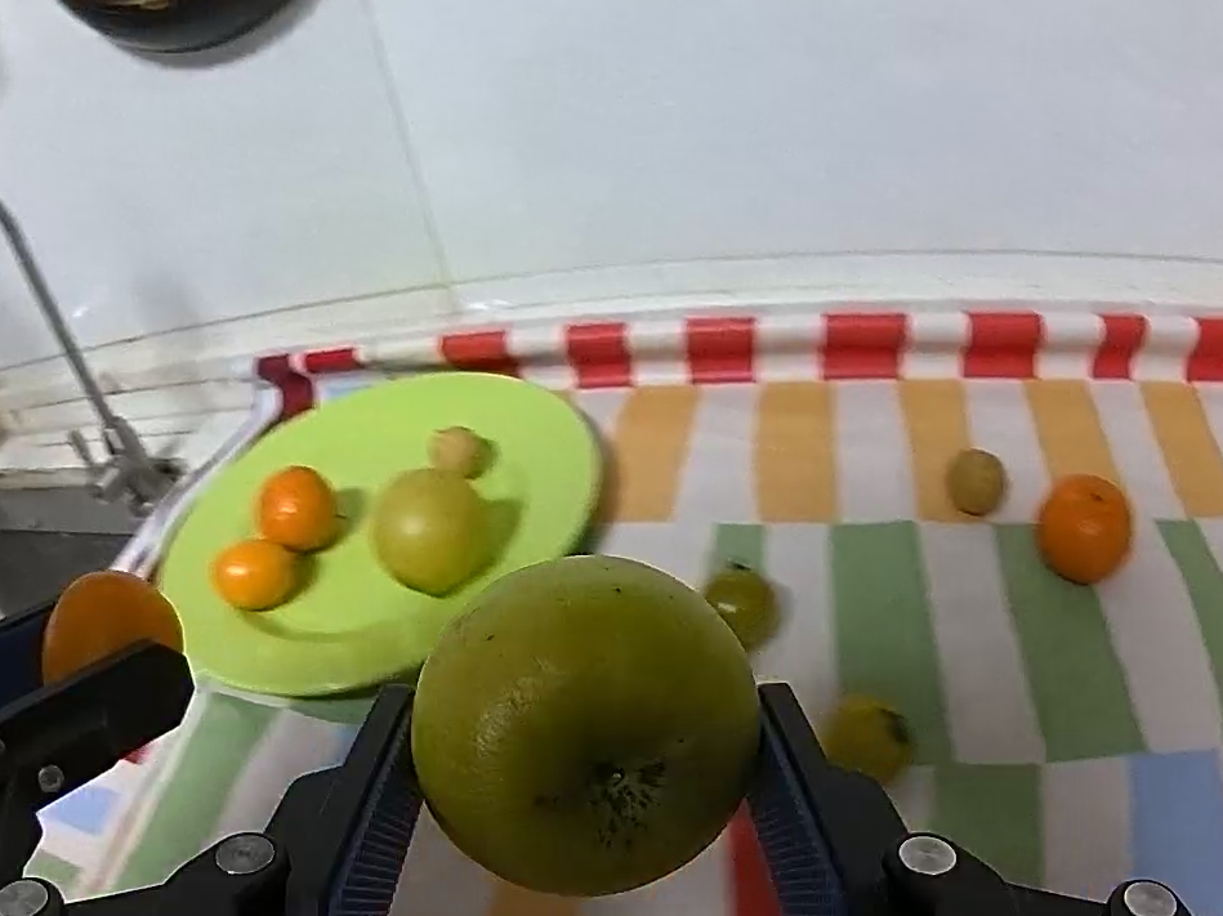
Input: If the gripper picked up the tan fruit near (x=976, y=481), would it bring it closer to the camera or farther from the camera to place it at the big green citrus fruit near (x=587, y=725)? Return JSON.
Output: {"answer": "closer"}
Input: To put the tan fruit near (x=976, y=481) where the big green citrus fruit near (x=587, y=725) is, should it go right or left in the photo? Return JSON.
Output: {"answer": "left"}
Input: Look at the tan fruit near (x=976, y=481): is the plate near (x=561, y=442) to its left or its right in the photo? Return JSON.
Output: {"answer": "left"}
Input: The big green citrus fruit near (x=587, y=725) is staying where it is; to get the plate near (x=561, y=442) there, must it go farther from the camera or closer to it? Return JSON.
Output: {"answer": "closer"}
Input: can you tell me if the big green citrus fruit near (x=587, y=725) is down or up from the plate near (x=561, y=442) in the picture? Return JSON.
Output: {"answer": "down"}
